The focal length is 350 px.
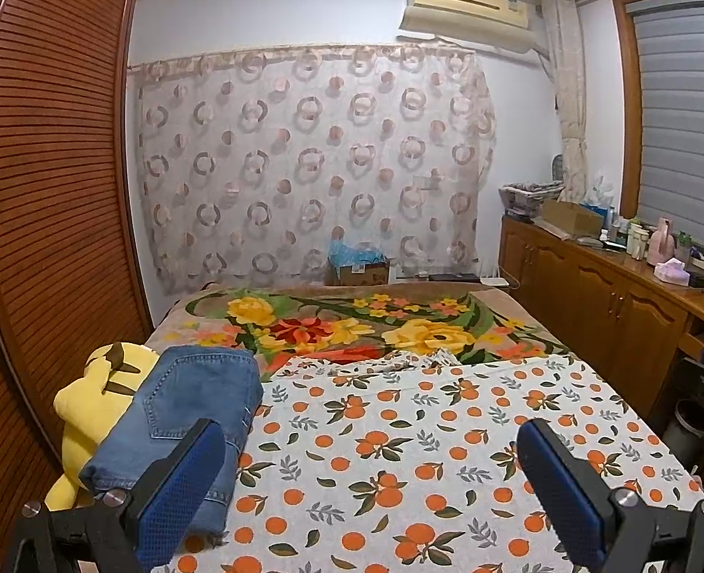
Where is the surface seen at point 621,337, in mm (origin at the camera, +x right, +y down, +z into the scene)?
(1159, 182, 1176)

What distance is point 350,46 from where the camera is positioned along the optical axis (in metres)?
1.740

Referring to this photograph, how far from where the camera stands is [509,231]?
2.151 m

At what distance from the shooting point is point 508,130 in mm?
2013

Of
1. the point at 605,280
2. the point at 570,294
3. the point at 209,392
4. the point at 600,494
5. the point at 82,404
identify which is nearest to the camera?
the point at 600,494

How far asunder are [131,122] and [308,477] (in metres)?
2.301

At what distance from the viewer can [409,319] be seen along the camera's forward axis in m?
1.275

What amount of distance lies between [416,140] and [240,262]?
1302 mm

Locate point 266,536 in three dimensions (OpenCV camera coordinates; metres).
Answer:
(-0.082, 0.222, 0.253)

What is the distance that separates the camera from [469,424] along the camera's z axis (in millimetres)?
389

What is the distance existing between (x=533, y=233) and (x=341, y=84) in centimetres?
142.1

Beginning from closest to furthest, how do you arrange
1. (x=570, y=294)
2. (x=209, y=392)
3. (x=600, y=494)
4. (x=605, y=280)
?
(x=600, y=494), (x=209, y=392), (x=605, y=280), (x=570, y=294)

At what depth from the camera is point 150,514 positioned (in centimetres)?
6.4

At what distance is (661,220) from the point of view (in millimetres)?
1142

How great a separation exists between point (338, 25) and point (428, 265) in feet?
5.409

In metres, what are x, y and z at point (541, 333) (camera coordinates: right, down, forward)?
(0.696, 0.157, 1.150)

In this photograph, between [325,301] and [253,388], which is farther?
[325,301]

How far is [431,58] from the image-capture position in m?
1.802

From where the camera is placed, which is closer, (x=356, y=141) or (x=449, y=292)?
(x=449, y=292)

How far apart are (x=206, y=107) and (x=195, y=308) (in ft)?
4.118

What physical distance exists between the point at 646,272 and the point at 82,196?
208.7 cm

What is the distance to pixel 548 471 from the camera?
0.277 ft

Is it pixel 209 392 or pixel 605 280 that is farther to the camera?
pixel 605 280
